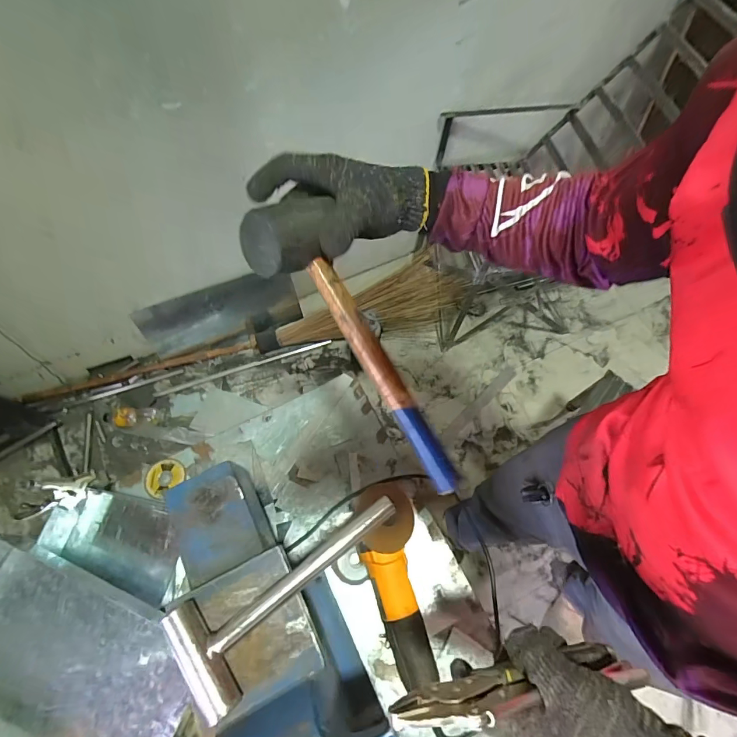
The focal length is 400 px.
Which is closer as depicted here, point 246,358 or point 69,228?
point 69,228

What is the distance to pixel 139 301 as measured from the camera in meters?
1.23

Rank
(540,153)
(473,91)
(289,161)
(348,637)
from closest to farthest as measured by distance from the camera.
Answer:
(289,161)
(348,637)
(473,91)
(540,153)

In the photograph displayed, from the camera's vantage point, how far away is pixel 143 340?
4.325 feet

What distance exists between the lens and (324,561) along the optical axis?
1.629 ft

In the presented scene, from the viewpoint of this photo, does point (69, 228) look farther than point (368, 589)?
Yes

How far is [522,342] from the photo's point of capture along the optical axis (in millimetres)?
1419

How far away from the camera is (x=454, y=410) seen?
54.02 inches

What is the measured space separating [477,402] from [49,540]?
1.15 meters

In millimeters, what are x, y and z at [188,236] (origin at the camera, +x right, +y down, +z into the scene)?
(-495, -364, 1108)

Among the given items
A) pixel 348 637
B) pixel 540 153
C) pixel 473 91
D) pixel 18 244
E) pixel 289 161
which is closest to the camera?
pixel 289 161

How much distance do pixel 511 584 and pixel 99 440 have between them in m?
1.31

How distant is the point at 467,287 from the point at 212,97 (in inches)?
35.00

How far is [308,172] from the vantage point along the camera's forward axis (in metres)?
0.38

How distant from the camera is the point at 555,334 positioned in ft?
4.70

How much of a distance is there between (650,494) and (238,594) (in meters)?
0.46

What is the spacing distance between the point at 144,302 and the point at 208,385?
322 mm

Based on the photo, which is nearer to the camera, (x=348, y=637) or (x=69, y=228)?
(x=348, y=637)

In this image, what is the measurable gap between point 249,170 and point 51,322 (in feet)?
2.37

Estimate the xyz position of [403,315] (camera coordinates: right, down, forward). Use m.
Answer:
(0.118, -0.180, 1.372)

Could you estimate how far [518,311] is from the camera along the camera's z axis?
146.2 centimetres

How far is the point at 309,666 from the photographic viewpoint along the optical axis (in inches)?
18.28

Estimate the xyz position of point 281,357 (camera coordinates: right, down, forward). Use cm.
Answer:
(-30.2, -4.0, 140.3)
